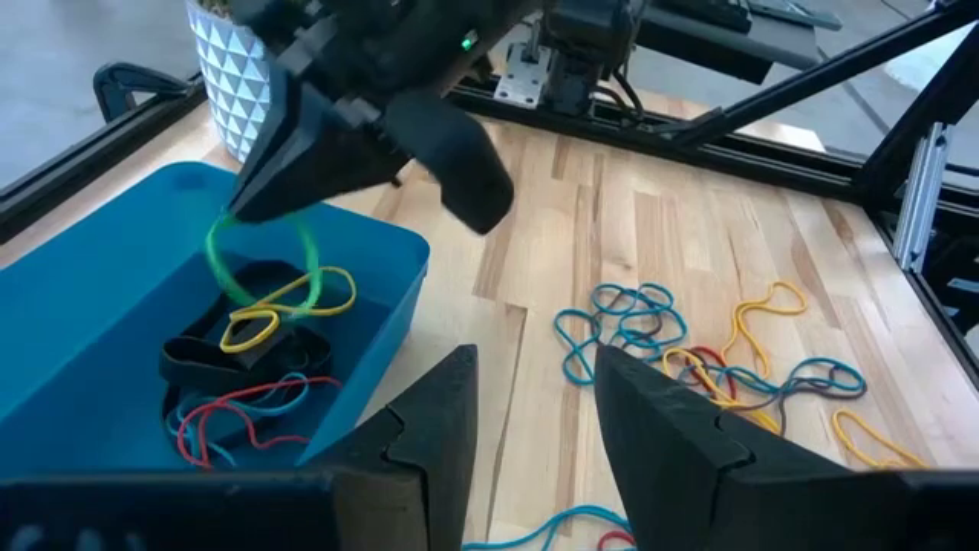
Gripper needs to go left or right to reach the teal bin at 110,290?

Left

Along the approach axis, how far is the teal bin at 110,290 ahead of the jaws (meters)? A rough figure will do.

0.18m

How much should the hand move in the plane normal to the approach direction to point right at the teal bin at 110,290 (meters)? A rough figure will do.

Left: 0.24m, then down: 0.05m

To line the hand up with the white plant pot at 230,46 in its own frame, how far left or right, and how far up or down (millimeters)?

Left: 203mm, then up: 93mm

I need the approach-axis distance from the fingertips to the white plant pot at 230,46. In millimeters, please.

296mm

